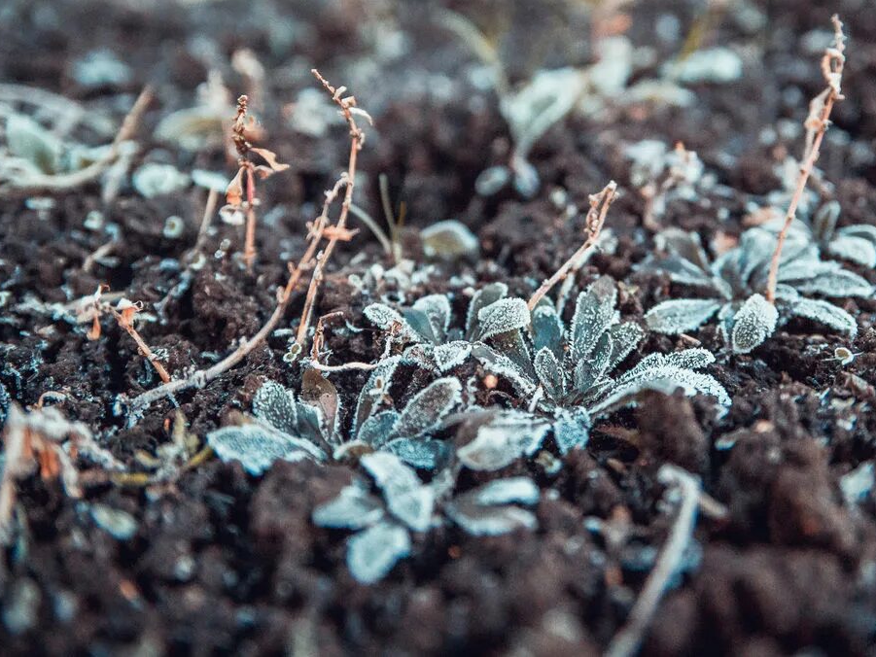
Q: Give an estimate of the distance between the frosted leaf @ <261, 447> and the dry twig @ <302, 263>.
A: 0.035 meters
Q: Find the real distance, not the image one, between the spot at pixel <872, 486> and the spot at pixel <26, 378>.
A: 0.158 meters
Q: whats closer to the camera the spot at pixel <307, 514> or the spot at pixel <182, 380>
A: the spot at pixel <307, 514>
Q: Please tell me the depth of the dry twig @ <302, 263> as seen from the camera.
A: 0.191 meters
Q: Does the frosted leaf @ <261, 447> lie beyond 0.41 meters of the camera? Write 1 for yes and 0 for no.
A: 0
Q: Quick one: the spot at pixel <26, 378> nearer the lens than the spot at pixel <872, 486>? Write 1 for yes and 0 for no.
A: 0
